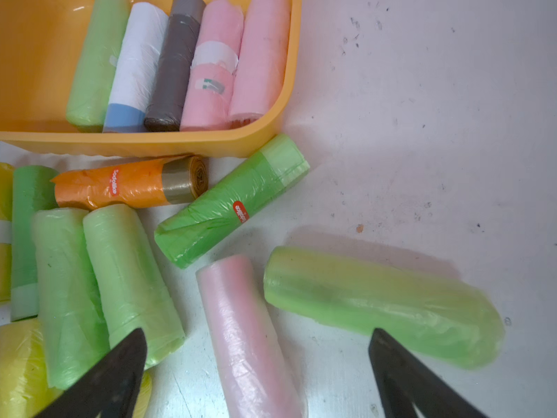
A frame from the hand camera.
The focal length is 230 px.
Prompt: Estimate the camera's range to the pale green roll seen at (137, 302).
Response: About 19.7 centimeters.

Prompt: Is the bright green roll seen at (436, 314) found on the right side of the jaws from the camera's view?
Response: Yes.

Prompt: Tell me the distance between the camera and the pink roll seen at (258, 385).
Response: About 17.2 centimeters.

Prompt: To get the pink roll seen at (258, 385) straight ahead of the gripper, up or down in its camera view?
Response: Down.

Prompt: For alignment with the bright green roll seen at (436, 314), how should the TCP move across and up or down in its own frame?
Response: Right by 12.3 centimeters / down by 4.5 centimeters.

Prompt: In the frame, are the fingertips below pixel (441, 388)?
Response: No.

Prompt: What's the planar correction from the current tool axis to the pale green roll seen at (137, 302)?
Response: Left by 10.2 centimeters / down by 6.6 centimeters.

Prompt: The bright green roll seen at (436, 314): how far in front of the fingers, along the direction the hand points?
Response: About 5.3 centimeters.

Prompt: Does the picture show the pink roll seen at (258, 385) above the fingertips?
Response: No.

